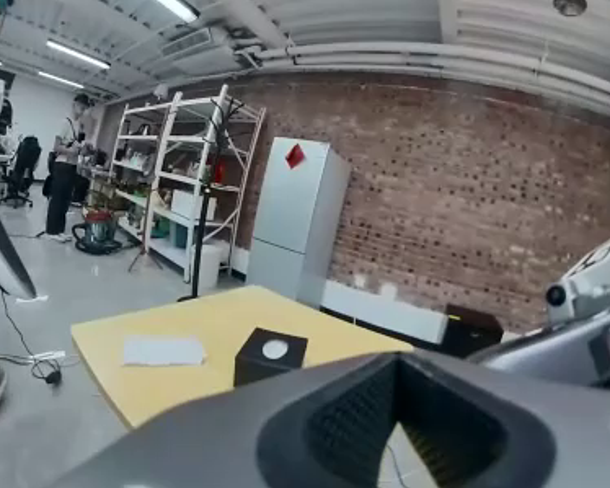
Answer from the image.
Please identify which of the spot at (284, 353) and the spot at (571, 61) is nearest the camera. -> The spot at (284, 353)
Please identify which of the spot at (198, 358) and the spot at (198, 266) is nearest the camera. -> The spot at (198, 358)
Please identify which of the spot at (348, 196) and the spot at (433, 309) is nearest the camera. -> The spot at (433, 309)
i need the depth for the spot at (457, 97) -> 5.5 feet
